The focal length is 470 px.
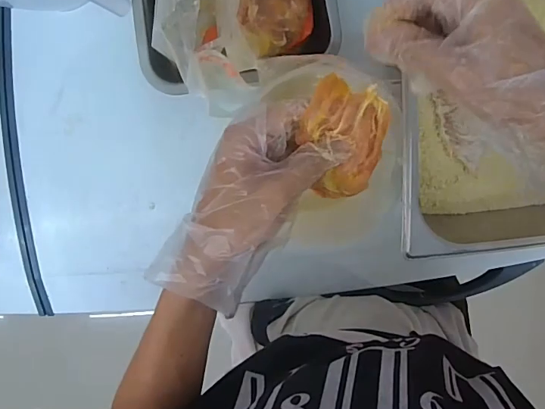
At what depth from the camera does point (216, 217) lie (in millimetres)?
315

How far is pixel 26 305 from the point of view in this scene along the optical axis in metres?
0.579

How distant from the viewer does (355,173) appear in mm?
321

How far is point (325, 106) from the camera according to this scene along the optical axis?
300 millimetres

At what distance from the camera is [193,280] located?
31.4 centimetres

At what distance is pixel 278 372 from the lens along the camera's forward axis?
390 millimetres

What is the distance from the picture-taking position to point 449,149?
523 millimetres

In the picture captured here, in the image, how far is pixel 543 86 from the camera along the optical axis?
0.217 metres

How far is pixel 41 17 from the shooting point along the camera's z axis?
0.505 m
